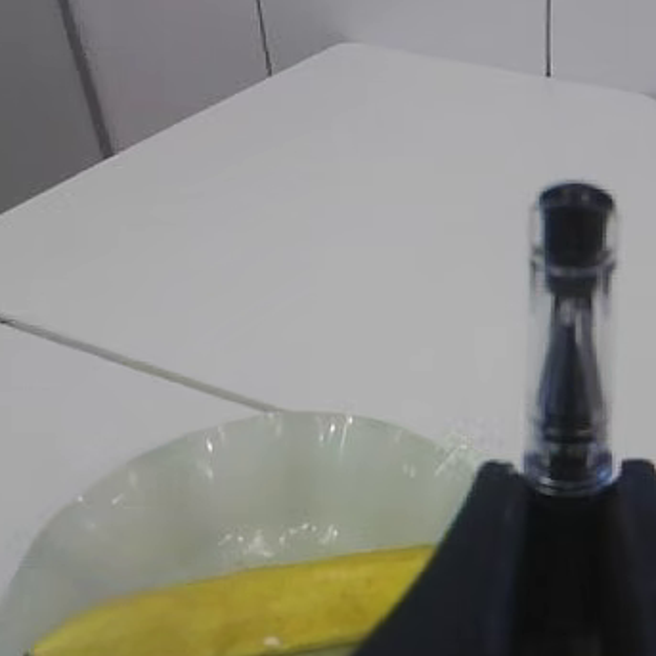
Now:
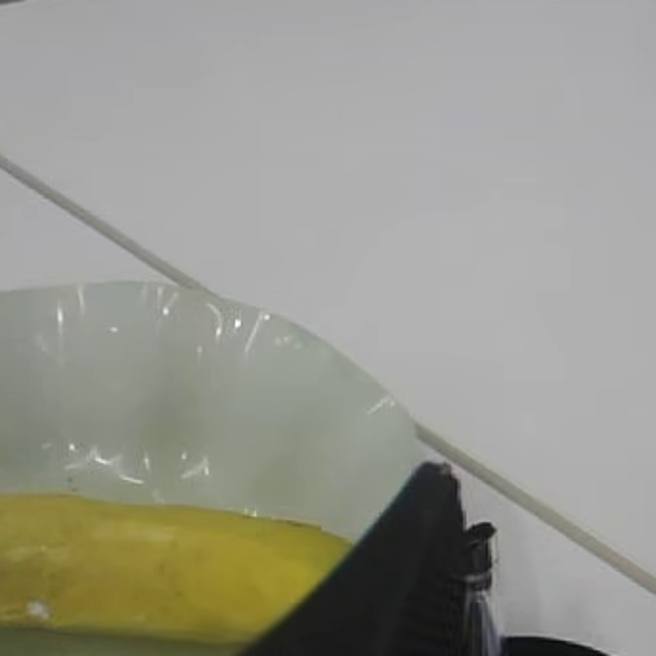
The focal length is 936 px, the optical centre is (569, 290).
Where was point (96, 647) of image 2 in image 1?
out of view
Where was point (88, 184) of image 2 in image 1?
[153, 346]
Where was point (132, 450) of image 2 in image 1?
[273, 533]
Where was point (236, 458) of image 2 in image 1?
[352, 519]
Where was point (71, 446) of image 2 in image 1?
[240, 537]
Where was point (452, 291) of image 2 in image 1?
[455, 365]
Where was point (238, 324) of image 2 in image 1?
[333, 428]
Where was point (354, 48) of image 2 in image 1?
[311, 180]
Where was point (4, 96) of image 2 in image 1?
[52, 289]
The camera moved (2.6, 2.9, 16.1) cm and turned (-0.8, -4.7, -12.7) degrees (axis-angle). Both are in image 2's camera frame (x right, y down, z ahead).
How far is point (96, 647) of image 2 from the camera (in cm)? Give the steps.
Same point in image 1: out of view, so can't triangulate
Estimated depth ≈ 28.9 cm
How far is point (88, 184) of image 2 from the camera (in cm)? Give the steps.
Same point in image 1: (153, 346)
Lens distortion: small
With the camera's turn undone = (153, 346) rotated by (0.8, 4.7, 12.7) degrees = (241, 250)
Disparity in x = 241 − 88 = 153 px
Pixels from centre = 241 − 569 = -328 px
Depth = (focal length × move right − pixels from centre × move ahead) ÷ disparity = (936 × 2.6 − (-328) × 16.1) ÷ 153 = (2433.6 − (-5280.8)) ÷ 153 = 7714.4 ÷ 153 = 50.4 cm
